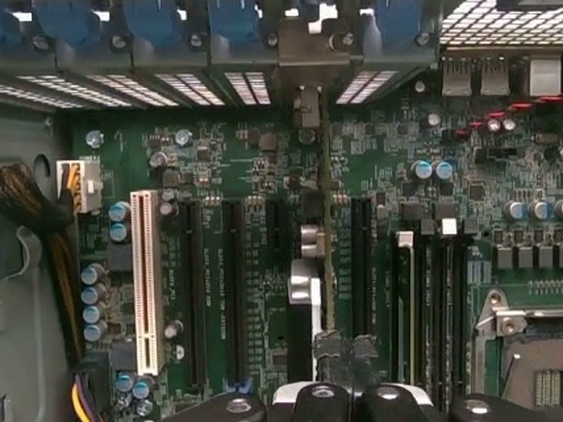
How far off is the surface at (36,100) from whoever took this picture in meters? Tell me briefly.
The distance from the camera to the surface at (36,100) is 0.207 meters.

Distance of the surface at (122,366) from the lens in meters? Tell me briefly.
The camera is separated from the surface at (122,366) by 0.255 meters.

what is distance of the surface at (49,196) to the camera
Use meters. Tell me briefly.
The depth of the surface at (49,196) is 0.242 meters.

